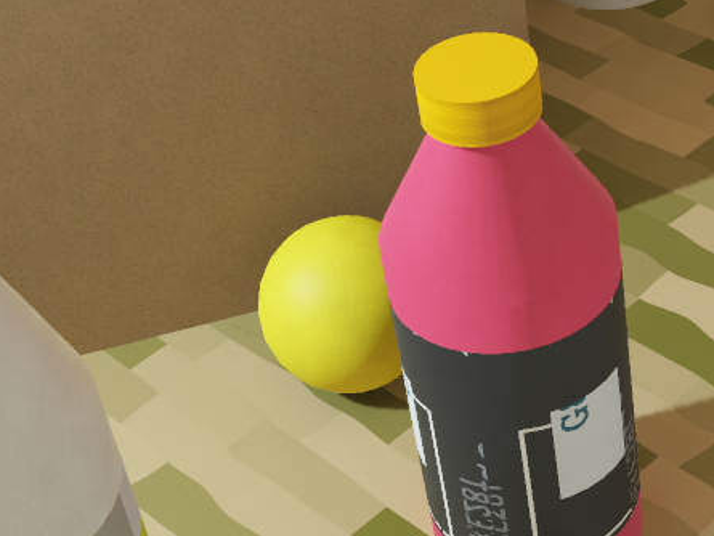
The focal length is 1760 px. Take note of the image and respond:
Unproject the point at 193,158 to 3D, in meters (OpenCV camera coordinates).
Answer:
(-0.053, -0.036, 0.573)

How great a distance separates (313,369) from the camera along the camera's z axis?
55.0 cm

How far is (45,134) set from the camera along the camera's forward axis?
0.557 metres

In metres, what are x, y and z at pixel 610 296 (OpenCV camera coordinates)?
(0.064, 0.007, 0.446)

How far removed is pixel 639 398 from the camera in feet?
1.817

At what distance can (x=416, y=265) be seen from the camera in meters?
0.436

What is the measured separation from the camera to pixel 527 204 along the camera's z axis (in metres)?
0.424

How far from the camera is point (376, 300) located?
1.773ft

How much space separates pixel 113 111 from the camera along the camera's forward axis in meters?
0.556

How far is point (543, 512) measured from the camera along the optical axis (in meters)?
0.475

